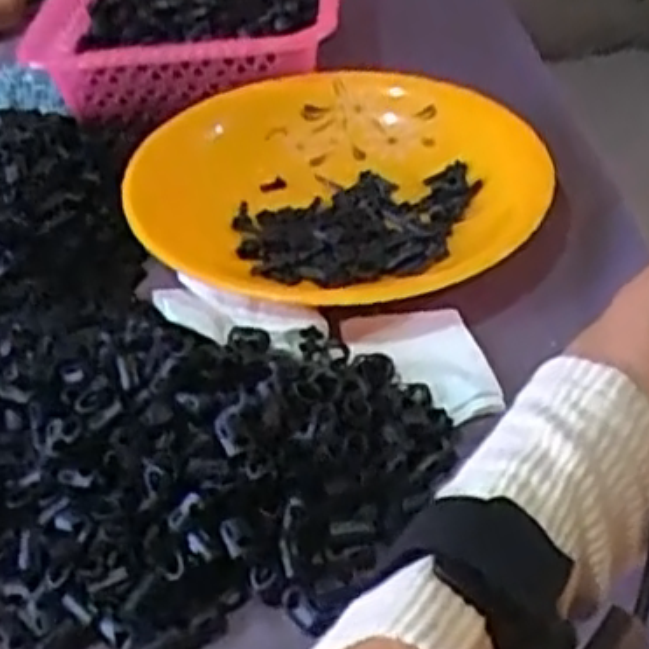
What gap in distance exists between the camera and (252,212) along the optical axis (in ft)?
2.14

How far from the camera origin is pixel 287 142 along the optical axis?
2.311 feet

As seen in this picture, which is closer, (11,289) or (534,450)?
(534,450)

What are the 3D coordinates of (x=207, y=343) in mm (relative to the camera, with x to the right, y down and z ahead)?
(-57, 9, 523)

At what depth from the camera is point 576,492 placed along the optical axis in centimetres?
32.1

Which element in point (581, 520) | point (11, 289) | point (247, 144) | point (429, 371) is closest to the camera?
point (581, 520)

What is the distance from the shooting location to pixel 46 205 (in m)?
0.64

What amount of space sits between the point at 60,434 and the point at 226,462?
8.6cm

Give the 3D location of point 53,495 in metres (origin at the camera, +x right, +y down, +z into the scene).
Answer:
(-0.121, 0.076, 0.479)

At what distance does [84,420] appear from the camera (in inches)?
19.34

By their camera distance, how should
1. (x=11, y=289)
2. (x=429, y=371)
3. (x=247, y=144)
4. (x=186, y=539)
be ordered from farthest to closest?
(x=247, y=144)
(x=11, y=289)
(x=429, y=371)
(x=186, y=539)

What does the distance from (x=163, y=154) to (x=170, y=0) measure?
0.19 m

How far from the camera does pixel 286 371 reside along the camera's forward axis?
506mm

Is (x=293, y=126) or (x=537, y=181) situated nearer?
(x=537, y=181)

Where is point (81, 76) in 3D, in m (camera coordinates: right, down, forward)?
(-0.162, -0.166, 0.723)

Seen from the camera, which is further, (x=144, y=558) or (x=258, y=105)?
(x=258, y=105)

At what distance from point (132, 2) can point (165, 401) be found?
0.40 m

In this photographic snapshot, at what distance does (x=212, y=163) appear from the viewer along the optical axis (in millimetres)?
667

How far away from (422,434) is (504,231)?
14.7cm

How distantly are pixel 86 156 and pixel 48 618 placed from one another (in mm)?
339

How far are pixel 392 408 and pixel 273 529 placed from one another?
90mm

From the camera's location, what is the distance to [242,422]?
0.47m

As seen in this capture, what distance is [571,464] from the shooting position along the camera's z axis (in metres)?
0.33
